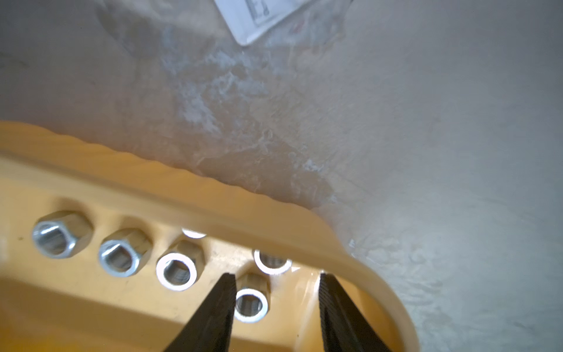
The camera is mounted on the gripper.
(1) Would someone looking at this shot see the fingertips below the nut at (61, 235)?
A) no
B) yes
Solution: B
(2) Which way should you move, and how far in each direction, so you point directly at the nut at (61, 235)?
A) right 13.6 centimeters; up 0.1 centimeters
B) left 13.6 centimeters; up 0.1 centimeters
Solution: B
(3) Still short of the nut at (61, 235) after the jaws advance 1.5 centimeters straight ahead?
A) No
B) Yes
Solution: B
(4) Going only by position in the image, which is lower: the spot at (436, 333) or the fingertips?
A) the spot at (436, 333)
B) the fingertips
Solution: A
